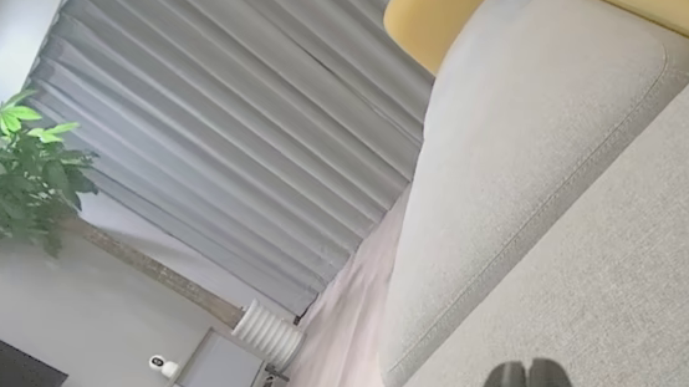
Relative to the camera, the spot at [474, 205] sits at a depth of 77 centimetres.
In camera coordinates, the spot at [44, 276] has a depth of 364 centimetres.
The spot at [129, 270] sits 402 centimetres from the camera.
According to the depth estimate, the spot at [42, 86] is 435 centimetres from the camera.
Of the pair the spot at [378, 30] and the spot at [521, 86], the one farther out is the spot at [378, 30].
